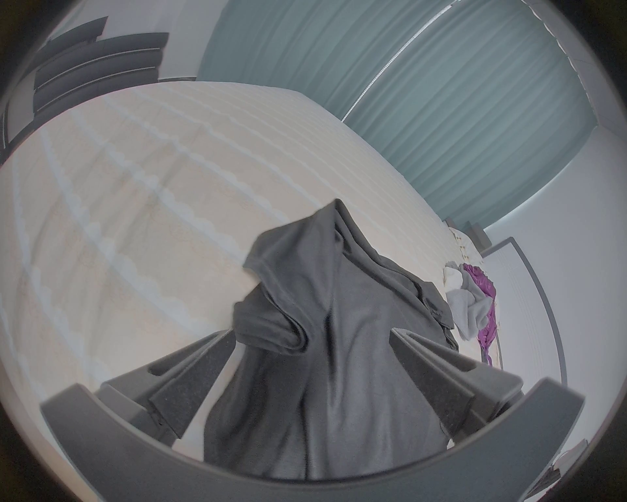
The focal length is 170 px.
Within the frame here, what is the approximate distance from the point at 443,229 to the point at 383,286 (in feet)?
3.338

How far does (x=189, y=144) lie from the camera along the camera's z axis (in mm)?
185

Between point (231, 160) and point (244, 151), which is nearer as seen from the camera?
point (231, 160)

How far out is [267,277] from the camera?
14.7 cm

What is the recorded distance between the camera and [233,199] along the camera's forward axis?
0.185 m

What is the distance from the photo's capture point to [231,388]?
0.311 feet

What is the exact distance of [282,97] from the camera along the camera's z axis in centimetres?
59.0

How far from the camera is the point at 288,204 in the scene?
0.233 m

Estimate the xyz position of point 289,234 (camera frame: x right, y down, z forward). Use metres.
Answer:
(-0.026, -0.017, 0.183)

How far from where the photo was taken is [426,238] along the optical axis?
1.815 ft

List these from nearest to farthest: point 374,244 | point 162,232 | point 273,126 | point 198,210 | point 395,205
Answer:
point 162,232 → point 198,210 → point 374,244 → point 273,126 → point 395,205

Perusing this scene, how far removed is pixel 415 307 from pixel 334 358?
0.201 m

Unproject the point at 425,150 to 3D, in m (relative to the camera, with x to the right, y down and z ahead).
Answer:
(0.898, -0.802, 1.072)

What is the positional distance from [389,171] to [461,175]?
92.1cm

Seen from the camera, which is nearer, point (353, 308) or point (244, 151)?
point (353, 308)

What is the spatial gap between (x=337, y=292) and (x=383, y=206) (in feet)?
1.116

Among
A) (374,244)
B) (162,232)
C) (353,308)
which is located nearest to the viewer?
(162,232)

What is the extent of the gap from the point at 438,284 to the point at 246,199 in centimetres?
51.1

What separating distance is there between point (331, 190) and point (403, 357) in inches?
11.87

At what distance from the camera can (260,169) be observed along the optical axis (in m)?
0.239

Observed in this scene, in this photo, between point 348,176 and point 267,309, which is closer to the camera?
point 267,309

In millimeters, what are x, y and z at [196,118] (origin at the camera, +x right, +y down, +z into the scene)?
(-213, -242, 220)

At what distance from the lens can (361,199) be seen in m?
0.380
